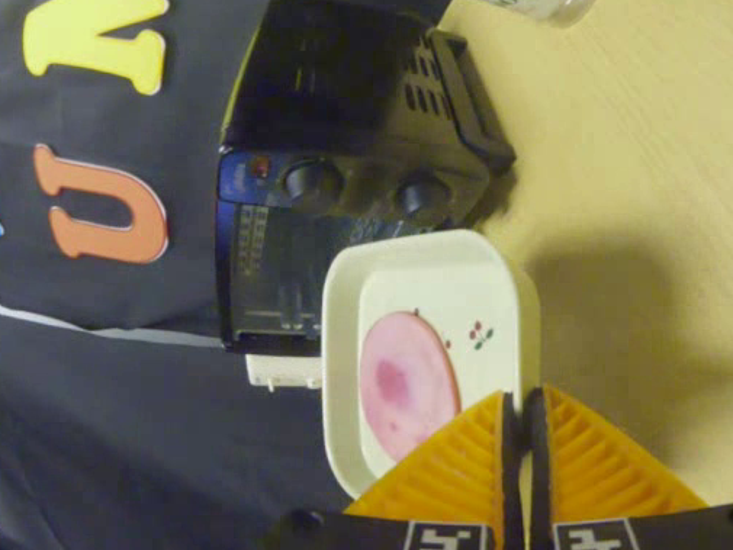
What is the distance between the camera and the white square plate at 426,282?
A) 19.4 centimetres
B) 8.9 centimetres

A

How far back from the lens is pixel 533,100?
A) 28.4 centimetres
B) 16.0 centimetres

A

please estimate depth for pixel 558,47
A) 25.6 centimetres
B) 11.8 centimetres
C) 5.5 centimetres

A

